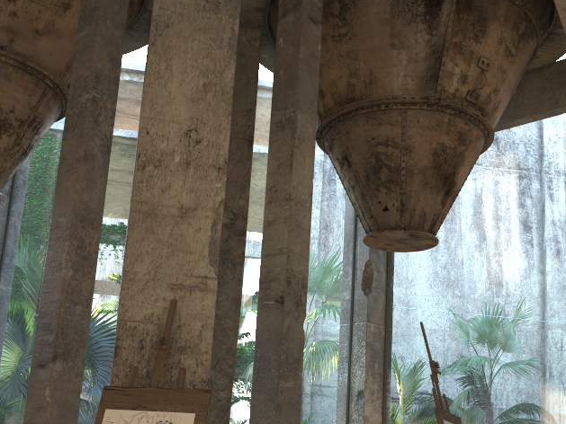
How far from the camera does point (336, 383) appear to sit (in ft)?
152

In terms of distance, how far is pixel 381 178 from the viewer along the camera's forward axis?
8469 mm

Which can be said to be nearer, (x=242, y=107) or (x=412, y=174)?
(x=412, y=174)

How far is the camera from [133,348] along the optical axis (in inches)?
196

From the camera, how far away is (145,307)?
5.08 metres

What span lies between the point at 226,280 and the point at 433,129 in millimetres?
2767

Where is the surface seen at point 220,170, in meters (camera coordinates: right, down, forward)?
(-0.43, -0.28, 5.46)

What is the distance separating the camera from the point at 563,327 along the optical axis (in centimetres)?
5233

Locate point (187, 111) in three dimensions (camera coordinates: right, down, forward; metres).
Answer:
(-0.67, -0.69, 5.55)

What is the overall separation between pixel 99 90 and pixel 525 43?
464 cm

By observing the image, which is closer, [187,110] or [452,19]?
[187,110]

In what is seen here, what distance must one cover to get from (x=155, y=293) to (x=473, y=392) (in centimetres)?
4624

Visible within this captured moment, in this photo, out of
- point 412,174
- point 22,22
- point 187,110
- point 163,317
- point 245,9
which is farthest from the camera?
point 245,9

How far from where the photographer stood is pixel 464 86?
27.4ft

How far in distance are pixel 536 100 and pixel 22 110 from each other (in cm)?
627

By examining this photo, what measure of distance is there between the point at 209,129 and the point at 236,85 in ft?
13.6

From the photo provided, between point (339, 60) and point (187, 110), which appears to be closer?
point (187, 110)

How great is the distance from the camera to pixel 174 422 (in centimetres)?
439

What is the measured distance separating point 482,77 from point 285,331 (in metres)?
3.64

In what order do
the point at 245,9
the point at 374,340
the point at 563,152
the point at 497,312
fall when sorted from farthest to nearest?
the point at 563,152 → the point at 497,312 → the point at 374,340 → the point at 245,9

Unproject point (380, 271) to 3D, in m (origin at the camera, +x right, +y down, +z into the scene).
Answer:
(1.39, 0.86, 11.35)

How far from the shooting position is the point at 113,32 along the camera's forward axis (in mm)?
7338

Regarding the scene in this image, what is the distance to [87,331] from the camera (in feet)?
21.5
